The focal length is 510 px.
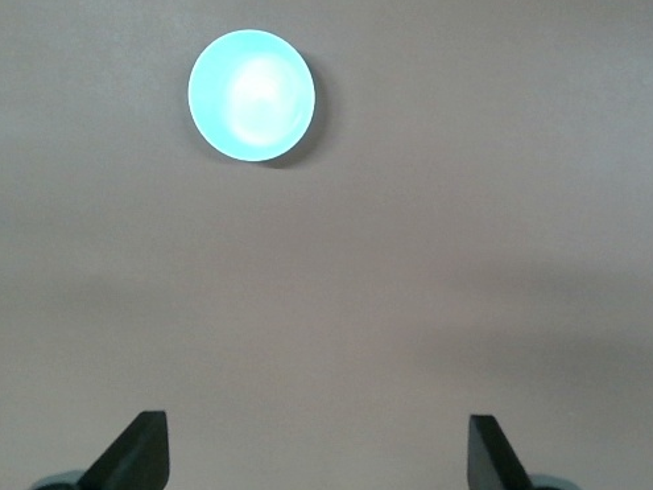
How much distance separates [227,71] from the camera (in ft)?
1.68

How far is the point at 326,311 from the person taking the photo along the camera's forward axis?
1.830 feet

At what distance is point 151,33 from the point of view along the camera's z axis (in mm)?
526

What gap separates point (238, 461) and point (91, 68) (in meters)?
0.46

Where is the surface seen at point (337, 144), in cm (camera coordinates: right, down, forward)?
(1.2, -10.4, 52.8)

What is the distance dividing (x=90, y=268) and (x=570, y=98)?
540mm

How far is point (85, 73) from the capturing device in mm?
539

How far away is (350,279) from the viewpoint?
54.9 cm

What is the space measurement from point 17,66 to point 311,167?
323 mm

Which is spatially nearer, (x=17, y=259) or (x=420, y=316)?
(x=420, y=316)

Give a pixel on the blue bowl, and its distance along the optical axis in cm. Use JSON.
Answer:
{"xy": [251, 95], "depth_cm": 52.3}

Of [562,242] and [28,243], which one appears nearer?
[562,242]

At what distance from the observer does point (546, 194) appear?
513mm

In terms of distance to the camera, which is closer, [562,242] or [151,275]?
[562,242]

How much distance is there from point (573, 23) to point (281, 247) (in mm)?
370

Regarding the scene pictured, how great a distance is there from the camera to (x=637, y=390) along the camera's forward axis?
535mm

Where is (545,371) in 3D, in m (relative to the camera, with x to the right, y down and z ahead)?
(0.239, 0.138, 0.542)

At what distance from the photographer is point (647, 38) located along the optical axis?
47.6 cm
